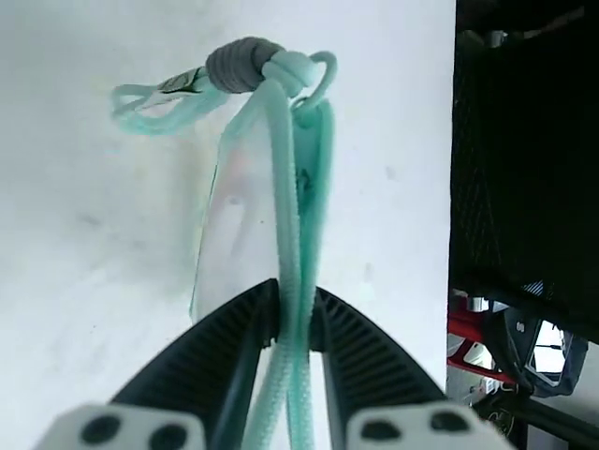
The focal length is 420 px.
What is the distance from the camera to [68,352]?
0.900 feet

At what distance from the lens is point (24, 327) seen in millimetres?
258

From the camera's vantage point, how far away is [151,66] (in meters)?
0.288

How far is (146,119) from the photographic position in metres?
0.288

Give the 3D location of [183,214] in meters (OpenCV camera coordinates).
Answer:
(-0.092, -0.008, 0.309)

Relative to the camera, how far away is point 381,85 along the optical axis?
1.372 ft

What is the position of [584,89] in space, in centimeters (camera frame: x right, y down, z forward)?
(35.6, -17.5, 54.6)

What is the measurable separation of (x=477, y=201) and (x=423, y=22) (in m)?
0.367

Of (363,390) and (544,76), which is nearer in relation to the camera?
(363,390)

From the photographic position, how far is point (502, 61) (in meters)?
0.667

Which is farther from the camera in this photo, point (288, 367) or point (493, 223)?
point (493, 223)

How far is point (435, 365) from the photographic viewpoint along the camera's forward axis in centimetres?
51.4

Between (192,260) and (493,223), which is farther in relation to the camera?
(493,223)

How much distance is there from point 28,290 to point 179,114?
0.477 ft

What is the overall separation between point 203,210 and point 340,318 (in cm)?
22.7

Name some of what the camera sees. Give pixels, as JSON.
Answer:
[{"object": "grey knot", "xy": [240, 64]}]

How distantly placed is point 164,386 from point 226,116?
26.5 centimetres

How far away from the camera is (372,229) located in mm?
430
